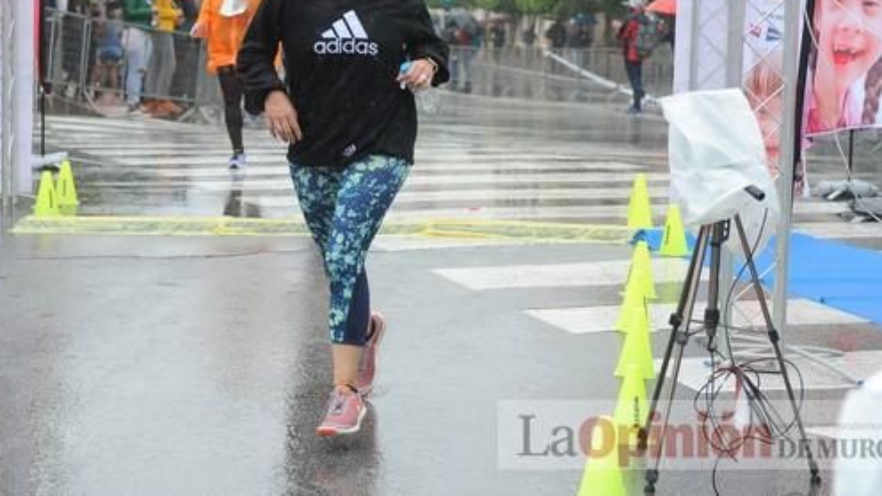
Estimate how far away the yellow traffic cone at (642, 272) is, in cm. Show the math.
Opposite edges: (642, 241), (648, 302)
Actual size ≈ 30.9 cm
Apparent size = √((648 - 642)² + (302 - 241)²) = 61 px
Focal length ≈ 1730 px
Depth = focal length × actual size / apparent size = 1730 × 30.9 / 61 = 876.3 cm
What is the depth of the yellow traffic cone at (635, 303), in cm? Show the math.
Opposite edges: (637, 287), (624, 333)
Actual size ≈ 23.5 cm
Apparent size = √((637 - 624)² + (333 - 287)²) = 48 px
Depth = focal length × actual size / apparent size = 1730 × 23.5 / 48 = 847.0 cm
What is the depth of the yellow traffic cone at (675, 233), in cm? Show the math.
Opposite edges: (677, 205), (667, 256)
Actual size ≈ 33.7 cm
Apparent size = √((677 - 667)² + (256 - 205)²) = 52 px
Depth = focal length × actual size / apparent size = 1730 × 33.7 / 52 = 1121.2 cm
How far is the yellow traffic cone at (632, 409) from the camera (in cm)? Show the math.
Opposite edges: (640, 367), (623, 442)
Actual size ≈ 27.4 cm
Apparent size = √((640 - 623)² + (442 - 367)²) = 77 px
Depth = focal length × actual size / apparent size = 1730 × 27.4 / 77 = 615.6 cm
